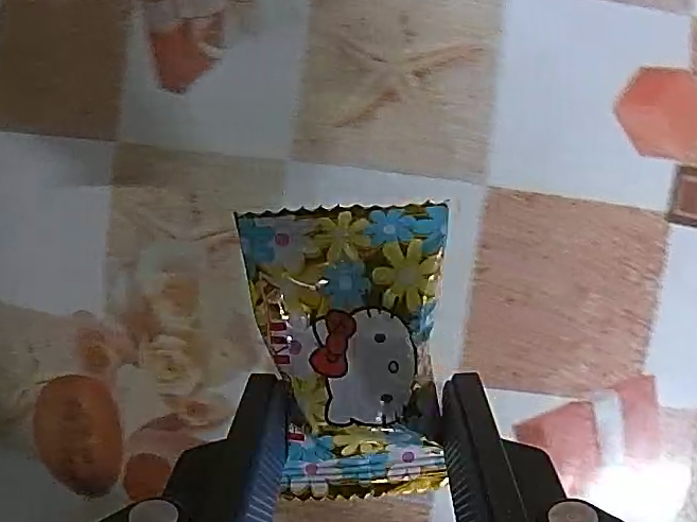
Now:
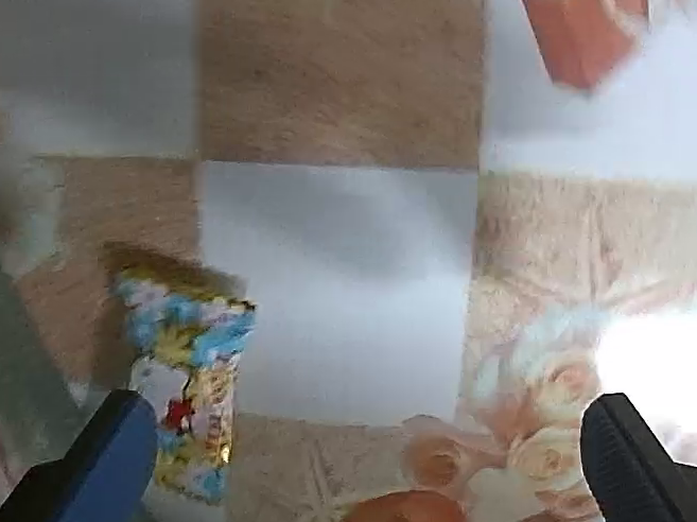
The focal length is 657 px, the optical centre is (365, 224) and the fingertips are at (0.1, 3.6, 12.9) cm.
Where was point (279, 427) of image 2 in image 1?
[4, 311]
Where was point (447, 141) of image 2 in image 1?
[101, 123]
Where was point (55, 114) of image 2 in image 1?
out of view
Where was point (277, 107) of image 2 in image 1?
[22, 101]
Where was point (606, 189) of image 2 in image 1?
[192, 157]
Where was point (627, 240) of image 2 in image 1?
[206, 194]
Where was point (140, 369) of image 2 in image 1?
out of view
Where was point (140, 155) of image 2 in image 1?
out of view
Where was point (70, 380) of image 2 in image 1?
out of view
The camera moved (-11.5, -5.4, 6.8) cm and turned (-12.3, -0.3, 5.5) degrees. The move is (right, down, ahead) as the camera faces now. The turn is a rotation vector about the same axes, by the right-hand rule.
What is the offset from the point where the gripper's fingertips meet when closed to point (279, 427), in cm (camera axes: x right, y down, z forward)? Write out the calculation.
Same point in image 1: (4, 311)
Lens distortion: too large to triangulate
Depth by eye: about 16.3 cm
Right of the camera: about -2.2 cm
Down from the camera: about 5.3 cm
Offset = (right, down, depth) - fingertips = (-2.2, 5.3, 16.3) - (0.1, 3.6, 12.9) = (-2.3, 1.7, 3.4) cm
Is that point where the fingertips would close? no
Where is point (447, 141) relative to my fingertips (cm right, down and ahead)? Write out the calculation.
Same point in image 1: (101, 123)
Lens distortion: too large to triangulate
Depth by eye: about 13.8 cm
Right of the camera = (x - centre x) * depth / focal length = (447 - 365) * 13.8 / 657 = 1.7 cm
Down from the camera = (y - centre y) * depth / focal length = (141 - 224) * 13.8 / 657 = -1.7 cm
Offset = (right, down, depth) - fingertips = (1.7, -1.7, 13.8) - (0.1, 3.6, 12.9) = (1.6, -5.3, 0.9) cm
Is that point where the fingertips would close? no
